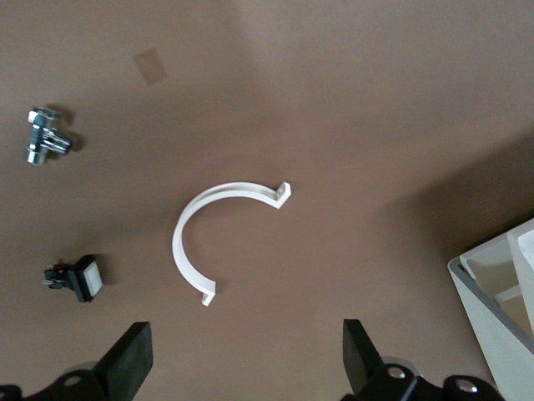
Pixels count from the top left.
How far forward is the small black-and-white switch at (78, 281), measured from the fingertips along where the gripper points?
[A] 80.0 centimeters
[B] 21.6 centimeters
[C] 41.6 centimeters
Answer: [B]
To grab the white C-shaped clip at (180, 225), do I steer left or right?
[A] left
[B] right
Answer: [A]
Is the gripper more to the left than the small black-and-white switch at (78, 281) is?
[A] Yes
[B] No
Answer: [B]
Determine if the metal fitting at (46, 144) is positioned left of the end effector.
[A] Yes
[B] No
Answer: [A]
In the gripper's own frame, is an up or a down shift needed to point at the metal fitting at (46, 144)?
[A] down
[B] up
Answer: [B]
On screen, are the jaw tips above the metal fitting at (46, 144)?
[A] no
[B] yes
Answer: [A]
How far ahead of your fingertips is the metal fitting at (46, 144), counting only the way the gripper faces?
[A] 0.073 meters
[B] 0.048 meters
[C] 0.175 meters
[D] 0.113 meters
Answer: [C]
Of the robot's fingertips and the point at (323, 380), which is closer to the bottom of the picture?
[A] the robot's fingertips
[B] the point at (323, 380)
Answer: [B]
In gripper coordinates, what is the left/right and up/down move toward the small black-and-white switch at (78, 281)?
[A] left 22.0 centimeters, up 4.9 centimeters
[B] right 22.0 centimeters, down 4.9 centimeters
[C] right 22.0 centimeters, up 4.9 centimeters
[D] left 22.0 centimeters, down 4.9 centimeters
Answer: [D]
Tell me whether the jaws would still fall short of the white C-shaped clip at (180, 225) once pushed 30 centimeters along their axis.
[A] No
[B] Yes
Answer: [A]
